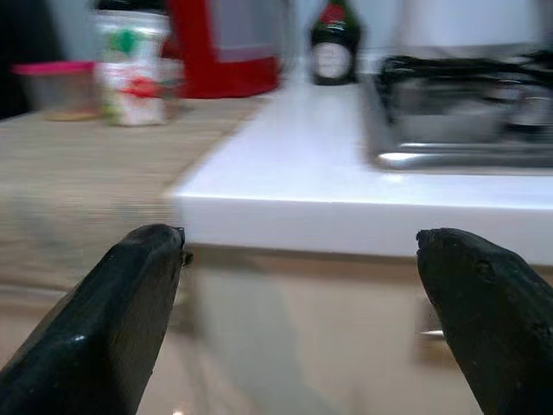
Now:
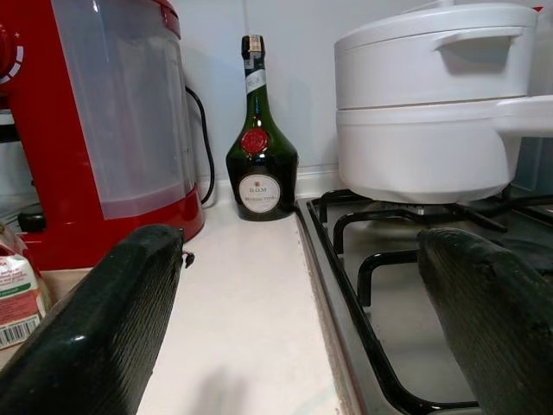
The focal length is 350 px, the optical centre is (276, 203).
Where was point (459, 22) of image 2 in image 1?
out of view
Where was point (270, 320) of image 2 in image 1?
[331, 113]
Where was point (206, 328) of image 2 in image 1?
[291, 114]
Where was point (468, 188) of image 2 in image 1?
[497, 44]
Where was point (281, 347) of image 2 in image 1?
[336, 119]
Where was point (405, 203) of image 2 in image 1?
[445, 60]
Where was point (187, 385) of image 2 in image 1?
[281, 124]
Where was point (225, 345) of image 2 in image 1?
[302, 118]
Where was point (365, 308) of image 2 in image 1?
[394, 105]
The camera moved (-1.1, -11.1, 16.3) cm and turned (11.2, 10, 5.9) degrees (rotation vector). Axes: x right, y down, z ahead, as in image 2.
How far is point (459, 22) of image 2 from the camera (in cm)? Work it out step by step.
Same point in image 1: out of view, so can't triangulate
Estimated depth: about 29.3 cm
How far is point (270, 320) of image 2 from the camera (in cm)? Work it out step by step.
Same point in image 1: (331, 113)
Lens distortion: small
With the camera's turn undone = (331, 113) rotated by (-11.2, -10, -5.9) degrees = (263, 182)
Parallax in y = 182 - 320 = -138 px
Pixels from centre = 182 - 203 = -21 px
Depth = (focal length * move down - pixels from centre * move ahead) / parallax = (350 * (-11.1) - (-21) * 16.3) / (-138) = (-3885 - (-342.3)) / (-138) = -3542.7 / (-138) = 25.7 cm
